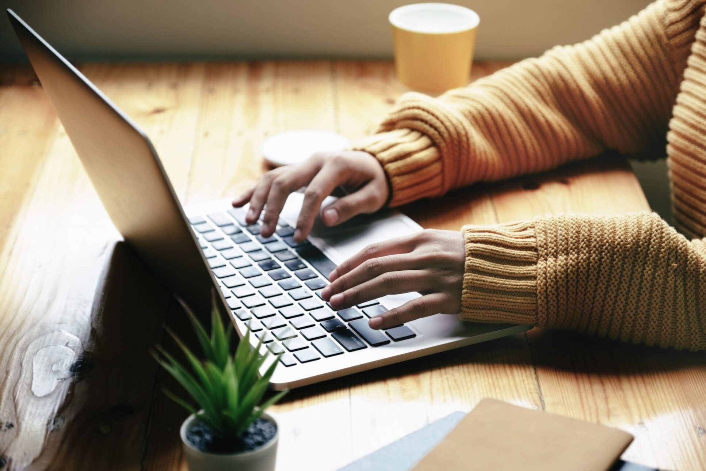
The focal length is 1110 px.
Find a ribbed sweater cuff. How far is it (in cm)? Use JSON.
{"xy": [500, 274], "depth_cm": 97.8}
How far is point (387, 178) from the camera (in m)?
1.20
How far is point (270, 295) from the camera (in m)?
1.02
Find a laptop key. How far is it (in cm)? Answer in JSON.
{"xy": [369, 333], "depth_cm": 95.3}
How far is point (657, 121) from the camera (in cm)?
129.1
